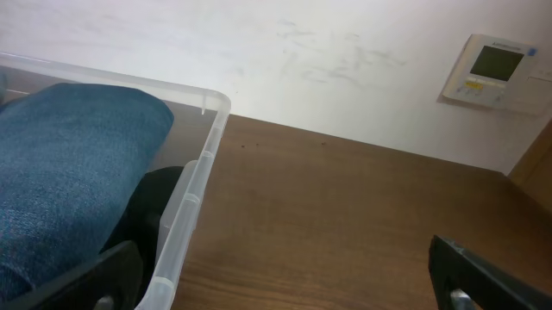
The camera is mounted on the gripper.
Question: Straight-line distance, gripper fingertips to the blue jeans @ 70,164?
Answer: ~6.3in.

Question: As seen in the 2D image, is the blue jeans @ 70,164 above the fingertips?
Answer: Yes.

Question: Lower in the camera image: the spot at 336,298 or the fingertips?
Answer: The spot at 336,298.

